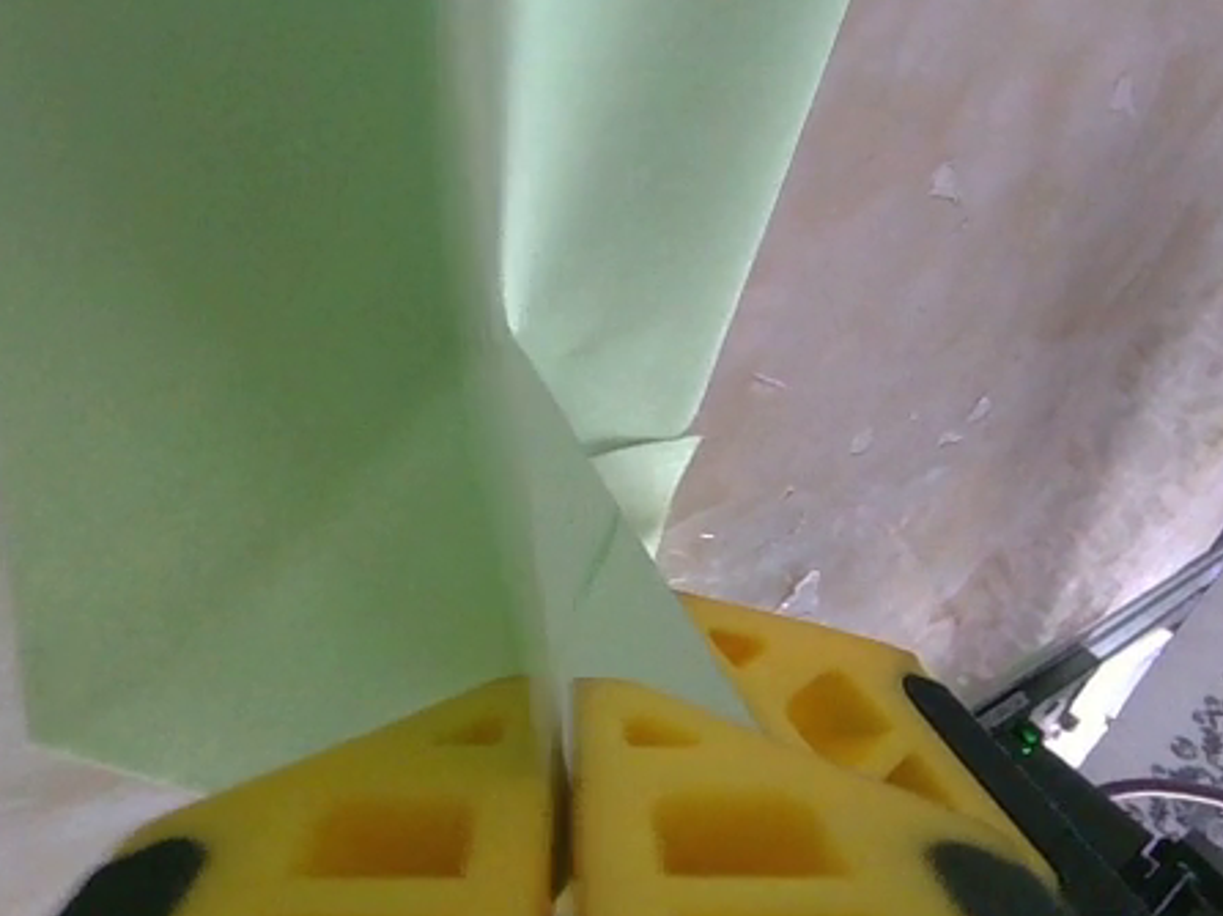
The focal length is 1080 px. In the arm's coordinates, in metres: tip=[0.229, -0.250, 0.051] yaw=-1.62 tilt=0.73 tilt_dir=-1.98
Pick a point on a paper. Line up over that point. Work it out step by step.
Paper: pixel (338, 108)
Going straight down, the gripper lands at: (382, 528)
Offset right in the picture: about 0.006 m, after correcting for the viewing angle (in raw pixels, the point is left of the landing spot)
Offset up in the picture: about 0.042 m
Picture right, in the arm's axes = (cos(yaw), sin(yaw)) = (cos(-1.62), sin(-1.62)) = (-0.049, -0.999)
Picture up, in the arm's axes = (-sin(yaw), cos(yaw)) = (0.999, -0.049)
Move = offset right * picture right + offset up * picture up = 0.006 * (-0.049, -0.999) + 0.042 * (0.999, -0.049) = (0.042, -0.008) m
Goal = tip + move = (0.229, -0.250) + (0.042, -0.008) = (0.271, -0.258) m
Distance to move = sqrt(0.042^2 + (-0.008)^2) = 0.043 m
Lined up already (within 0.02 m)? 0.043 >= 0.02, so no
